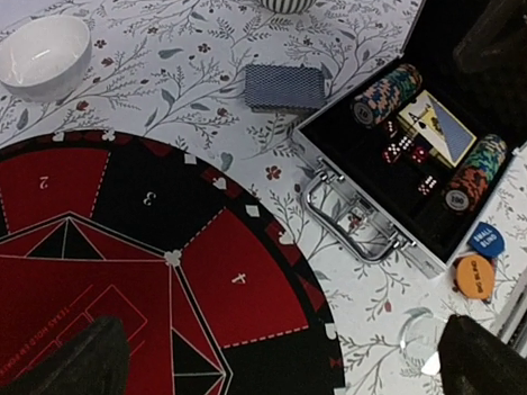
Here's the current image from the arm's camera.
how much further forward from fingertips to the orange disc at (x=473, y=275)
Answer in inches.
7.5 in
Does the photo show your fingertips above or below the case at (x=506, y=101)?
below
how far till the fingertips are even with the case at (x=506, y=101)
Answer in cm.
33.1 cm
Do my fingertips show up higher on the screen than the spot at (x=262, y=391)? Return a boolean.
true
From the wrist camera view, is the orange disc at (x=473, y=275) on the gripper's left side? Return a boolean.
false
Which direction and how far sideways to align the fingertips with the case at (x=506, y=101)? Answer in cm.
right 26.9 cm
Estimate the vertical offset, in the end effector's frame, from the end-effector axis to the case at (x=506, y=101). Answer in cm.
down 3.9 cm
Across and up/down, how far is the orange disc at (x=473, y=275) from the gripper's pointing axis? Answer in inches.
right 7.6 in / down 6.9 in
